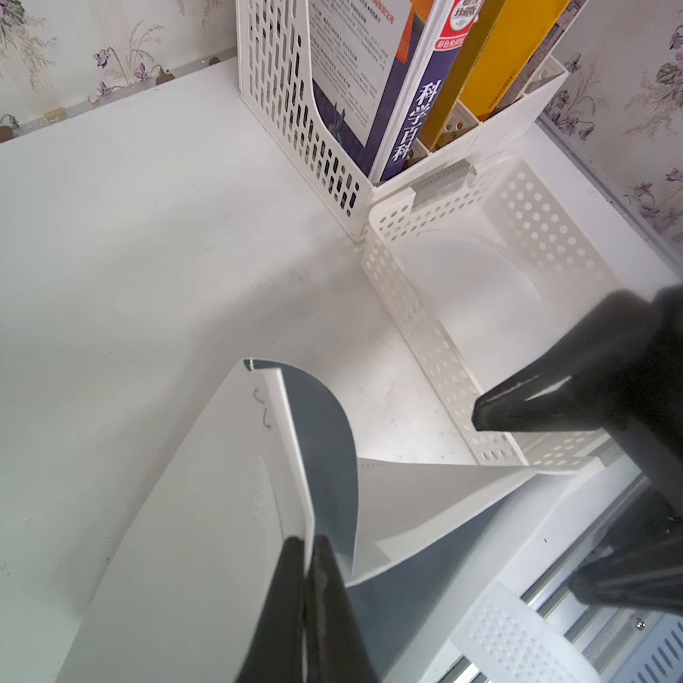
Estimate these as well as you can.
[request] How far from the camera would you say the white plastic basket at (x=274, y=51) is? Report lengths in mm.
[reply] It's roughly 419 millimetres from the lens.
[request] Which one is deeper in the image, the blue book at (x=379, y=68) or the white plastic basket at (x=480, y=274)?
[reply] The more distant is the white plastic basket.
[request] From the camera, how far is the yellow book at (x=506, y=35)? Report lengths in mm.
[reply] I'd say 417 millimetres.
